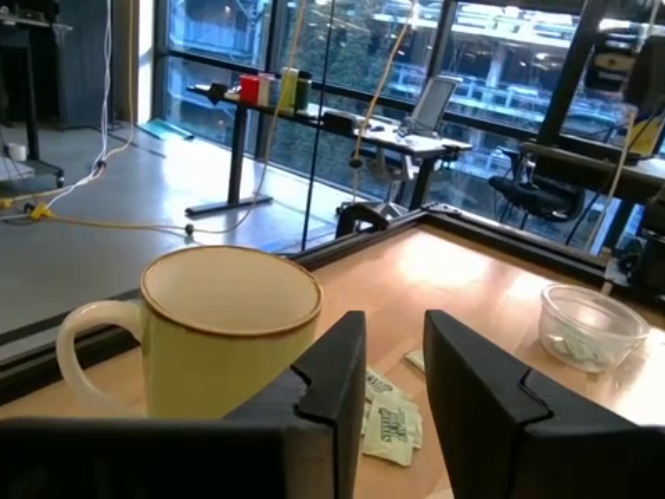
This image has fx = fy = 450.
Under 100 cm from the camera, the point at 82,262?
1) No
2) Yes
1

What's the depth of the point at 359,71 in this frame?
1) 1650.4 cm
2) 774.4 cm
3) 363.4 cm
3

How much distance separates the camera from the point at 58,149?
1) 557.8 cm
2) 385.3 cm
2

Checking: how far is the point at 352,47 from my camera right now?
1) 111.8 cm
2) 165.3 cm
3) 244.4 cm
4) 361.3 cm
4

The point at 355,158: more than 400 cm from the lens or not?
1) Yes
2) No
2

